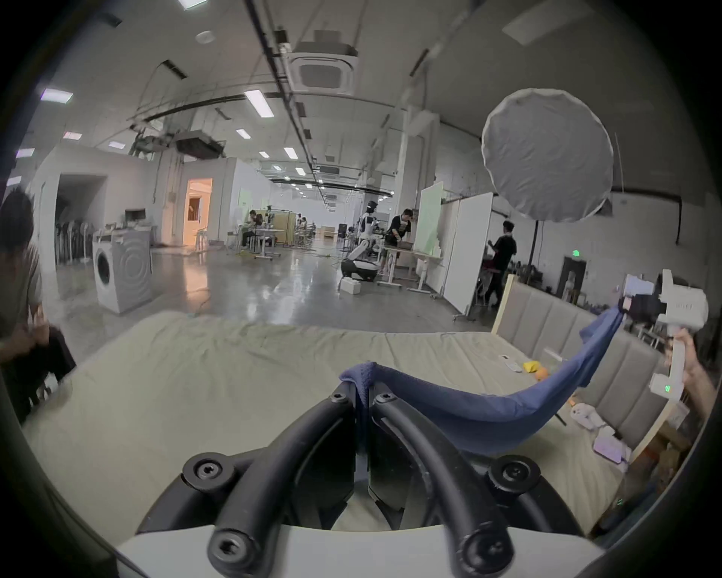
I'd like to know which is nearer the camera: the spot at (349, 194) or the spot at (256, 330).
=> Between the spot at (349, 194) and the spot at (256, 330), the one that comes first in depth is the spot at (256, 330).
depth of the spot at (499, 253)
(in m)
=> The spot at (499, 253) appears at a camera distance of 3.53 m.
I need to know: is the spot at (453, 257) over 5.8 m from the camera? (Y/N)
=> N
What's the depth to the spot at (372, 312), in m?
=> From where the picture was taken, the spot at (372, 312) is about 2.64 m away.
